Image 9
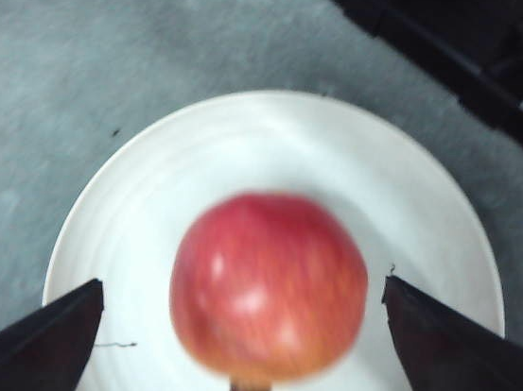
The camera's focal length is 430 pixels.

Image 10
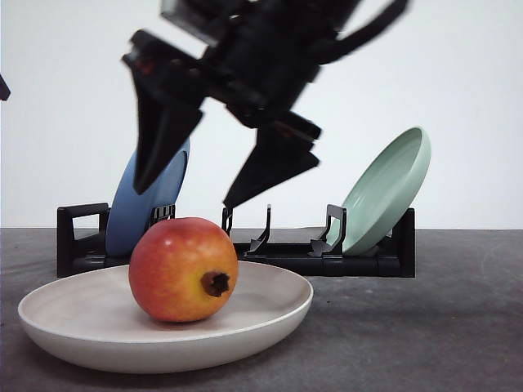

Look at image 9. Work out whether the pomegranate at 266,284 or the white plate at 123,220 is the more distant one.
The white plate.
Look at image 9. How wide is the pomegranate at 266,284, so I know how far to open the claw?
7.7 centimetres.
